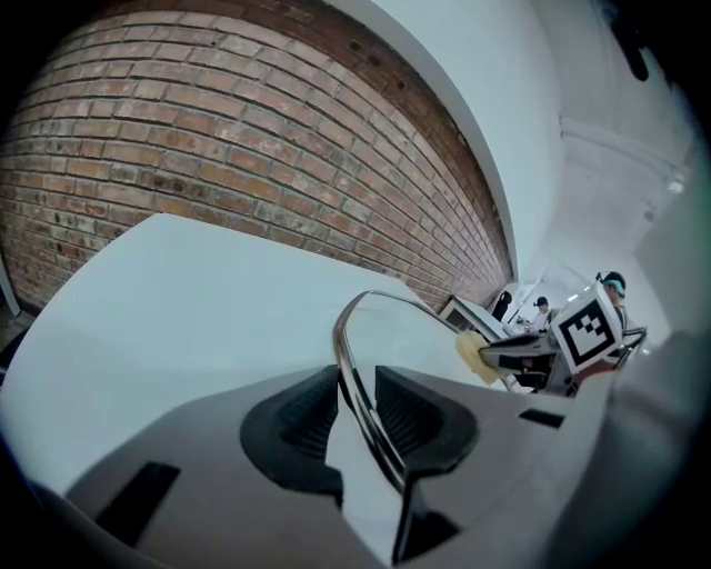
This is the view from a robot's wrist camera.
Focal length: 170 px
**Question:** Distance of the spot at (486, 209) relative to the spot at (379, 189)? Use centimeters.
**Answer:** about 83.7 cm

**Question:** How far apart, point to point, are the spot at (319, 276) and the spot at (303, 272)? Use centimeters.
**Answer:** about 3.7 cm

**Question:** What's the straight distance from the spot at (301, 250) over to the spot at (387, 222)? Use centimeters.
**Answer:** about 37.3 cm

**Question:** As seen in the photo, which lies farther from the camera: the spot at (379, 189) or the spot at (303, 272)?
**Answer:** the spot at (379, 189)

